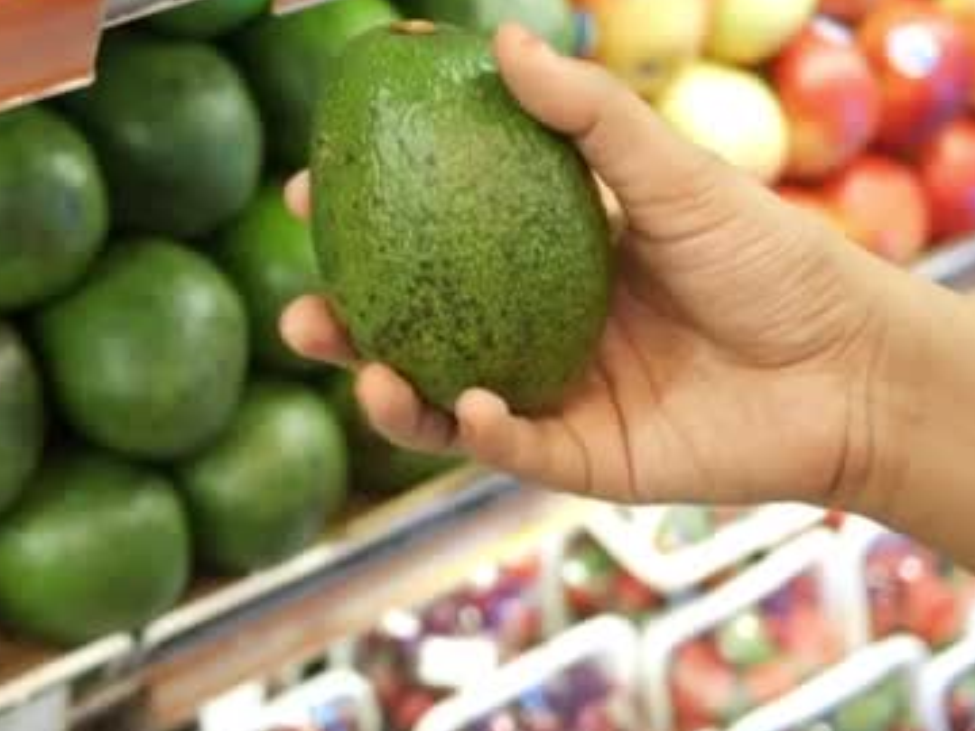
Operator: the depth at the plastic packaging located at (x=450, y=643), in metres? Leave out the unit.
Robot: 1.159
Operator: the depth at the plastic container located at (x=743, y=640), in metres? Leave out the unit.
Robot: 1.168
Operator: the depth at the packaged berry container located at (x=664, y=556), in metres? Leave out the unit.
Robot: 1.165
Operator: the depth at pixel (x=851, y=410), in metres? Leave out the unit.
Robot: 0.846
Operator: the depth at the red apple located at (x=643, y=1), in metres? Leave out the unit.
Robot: 1.102
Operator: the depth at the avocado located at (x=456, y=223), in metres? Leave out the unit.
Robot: 0.776
